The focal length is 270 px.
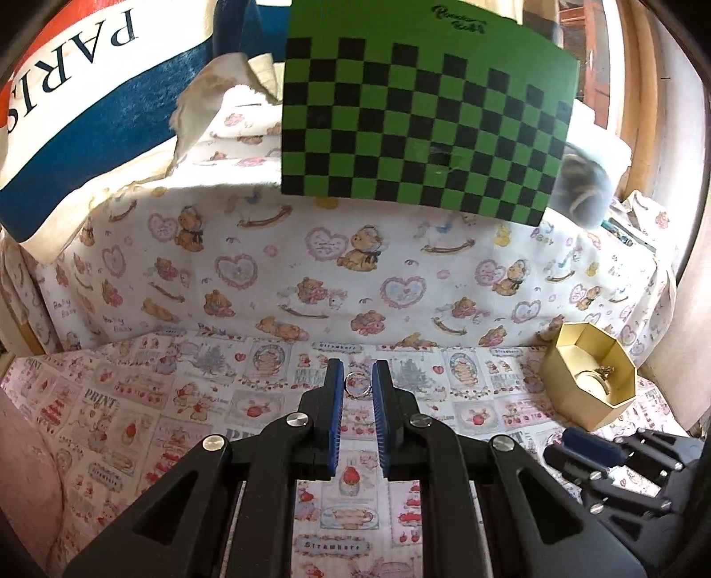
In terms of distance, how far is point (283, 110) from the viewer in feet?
0.37

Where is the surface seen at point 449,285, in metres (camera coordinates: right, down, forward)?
(0.078, -0.009, 0.213)

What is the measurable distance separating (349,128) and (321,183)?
3.5cm

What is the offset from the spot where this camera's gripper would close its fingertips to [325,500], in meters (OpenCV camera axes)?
(-0.017, 0.090, 0.003)

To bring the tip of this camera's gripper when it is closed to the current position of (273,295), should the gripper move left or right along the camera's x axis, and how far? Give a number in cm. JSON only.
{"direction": "left", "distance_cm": 6.4}

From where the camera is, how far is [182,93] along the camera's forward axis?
93mm

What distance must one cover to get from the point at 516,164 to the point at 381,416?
15.5 cm

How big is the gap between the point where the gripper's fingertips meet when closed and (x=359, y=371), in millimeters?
95

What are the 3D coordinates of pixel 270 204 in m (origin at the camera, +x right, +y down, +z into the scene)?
(-0.055, -0.061, 0.167)

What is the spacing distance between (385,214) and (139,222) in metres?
0.19

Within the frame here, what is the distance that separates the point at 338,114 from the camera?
11.6 centimetres

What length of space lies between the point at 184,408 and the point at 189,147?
0.638ft

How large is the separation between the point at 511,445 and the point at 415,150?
0.459ft

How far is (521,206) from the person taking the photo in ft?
0.48

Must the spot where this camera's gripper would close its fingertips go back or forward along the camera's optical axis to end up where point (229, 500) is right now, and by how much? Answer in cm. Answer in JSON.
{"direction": "back", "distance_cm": 7.9}

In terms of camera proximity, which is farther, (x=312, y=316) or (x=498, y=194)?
(x=312, y=316)

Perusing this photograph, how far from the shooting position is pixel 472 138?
4.78 inches

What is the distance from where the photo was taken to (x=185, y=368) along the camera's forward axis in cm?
19.9

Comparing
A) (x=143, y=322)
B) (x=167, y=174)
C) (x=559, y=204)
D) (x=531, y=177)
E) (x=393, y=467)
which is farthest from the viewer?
(x=143, y=322)

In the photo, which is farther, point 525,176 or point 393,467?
point 525,176

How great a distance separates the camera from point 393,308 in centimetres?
22.5

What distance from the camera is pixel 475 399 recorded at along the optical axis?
0.21m

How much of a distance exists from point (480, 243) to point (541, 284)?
0.09 metres

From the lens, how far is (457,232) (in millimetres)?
182

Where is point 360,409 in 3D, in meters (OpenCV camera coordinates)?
(0.005, 0.084, 0.192)

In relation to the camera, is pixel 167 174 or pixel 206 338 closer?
pixel 167 174

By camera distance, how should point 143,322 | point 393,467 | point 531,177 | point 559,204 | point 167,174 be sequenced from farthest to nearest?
point 143,322, point 559,204, point 167,174, point 531,177, point 393,467
